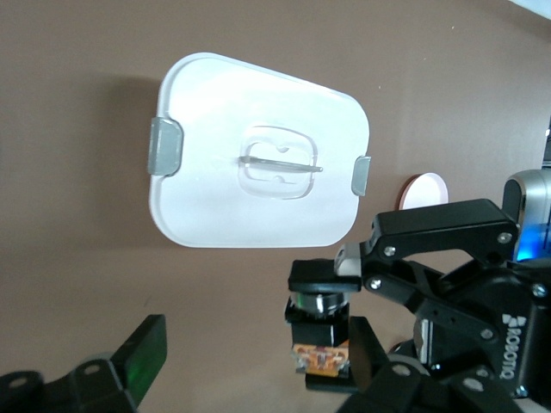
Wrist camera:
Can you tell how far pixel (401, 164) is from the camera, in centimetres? Estimated at 81.5 centimetres.
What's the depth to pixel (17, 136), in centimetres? Roughly 42.7 centimetres.
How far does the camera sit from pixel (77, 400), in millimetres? That's 90 millimetres.
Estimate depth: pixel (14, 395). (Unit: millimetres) Its depth is about 93 millimetres.
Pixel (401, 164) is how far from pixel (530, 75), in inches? Estimated: 25.3 inches.
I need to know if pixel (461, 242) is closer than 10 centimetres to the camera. no
